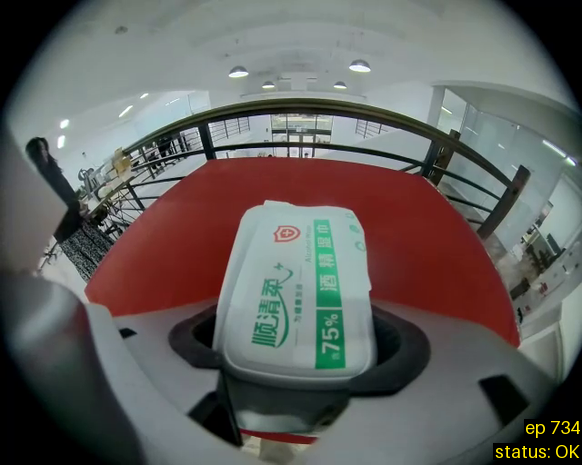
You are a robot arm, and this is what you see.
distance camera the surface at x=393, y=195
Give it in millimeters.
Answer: 399
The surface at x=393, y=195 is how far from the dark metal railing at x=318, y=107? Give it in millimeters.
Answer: 541
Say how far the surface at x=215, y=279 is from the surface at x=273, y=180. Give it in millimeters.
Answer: 363
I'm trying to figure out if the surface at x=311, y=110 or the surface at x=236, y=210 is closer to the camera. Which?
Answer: surface at x=236, y=210
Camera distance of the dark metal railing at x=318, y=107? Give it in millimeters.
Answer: 531
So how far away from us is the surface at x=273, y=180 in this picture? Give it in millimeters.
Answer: 457
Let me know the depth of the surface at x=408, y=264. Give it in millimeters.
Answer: 217
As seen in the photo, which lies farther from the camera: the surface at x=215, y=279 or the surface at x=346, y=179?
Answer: surface at x=346, y=179
